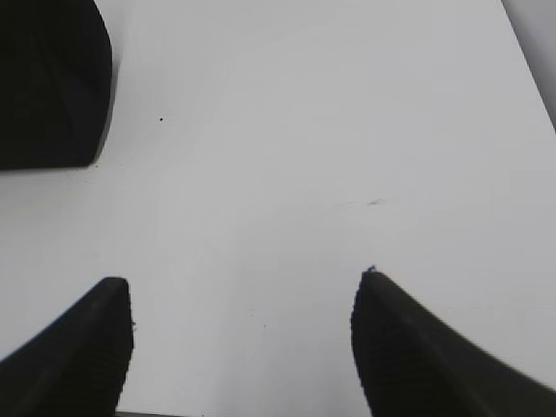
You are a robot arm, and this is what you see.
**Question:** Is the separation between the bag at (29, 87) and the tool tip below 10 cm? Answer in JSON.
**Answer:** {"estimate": false}

